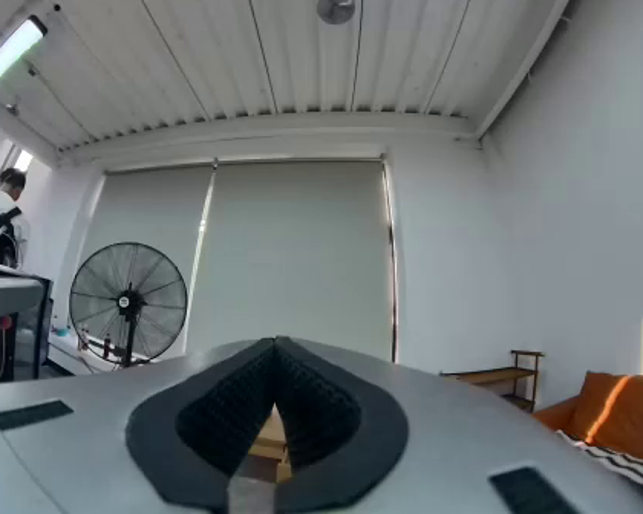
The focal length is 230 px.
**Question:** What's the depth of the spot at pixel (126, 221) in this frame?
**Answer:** 203.0cm.

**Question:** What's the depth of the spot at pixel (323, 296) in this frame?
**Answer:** 192.5cm.

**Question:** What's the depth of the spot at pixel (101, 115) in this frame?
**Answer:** 155.9cm.

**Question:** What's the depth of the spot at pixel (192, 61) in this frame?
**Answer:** 128.8cm.

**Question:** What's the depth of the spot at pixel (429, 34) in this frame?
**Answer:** 120.8cm.

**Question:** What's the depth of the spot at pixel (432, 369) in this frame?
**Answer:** 161.2cm.

